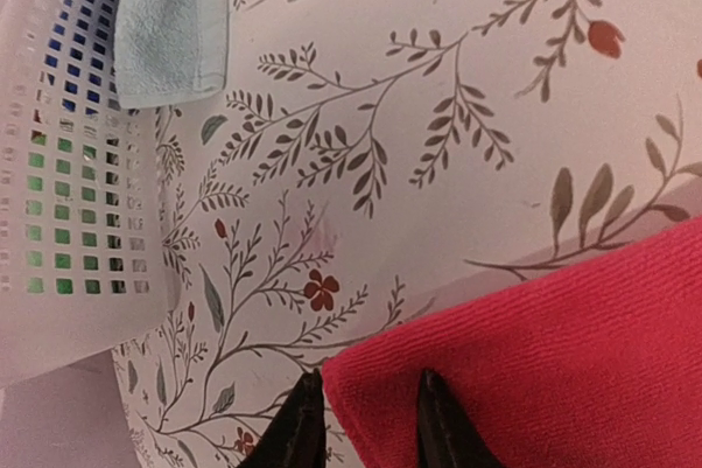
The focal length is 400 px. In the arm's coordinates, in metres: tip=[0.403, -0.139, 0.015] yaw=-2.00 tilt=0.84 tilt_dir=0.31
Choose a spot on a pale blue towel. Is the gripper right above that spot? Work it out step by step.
Pale blue towel: at (172, 13)
Where the gripper would land: (378, 386)
Gap right in the picture ≈ -0.113 m
Gap up in the picture ≈ 0.150 m
Picture right, in the arm's axes = (cos(yaw), sin(yaw)) = (cos(-2.00), sin(-2.00)) = (-0.416, -0.909)
Picture up, in the arm's axes = (-sin(yaw), cos(yaw)) = (0.909, -0.416)
Move = gap right × picture right + gap up × picture up = -0.113 × (-0.416, -0.909) + 0.150 × (0.909, -0.416) = (0.183, 0.040) m
Target = tip + move = (0.403, -0.139) + (0.183, 0.040) = (0.586, -0.099) m
Distance to move = √(0.183² + 0.040²) = 0.187 m
Lined up (within 0.02 m)? 0.187 ≥ 0.02, so no
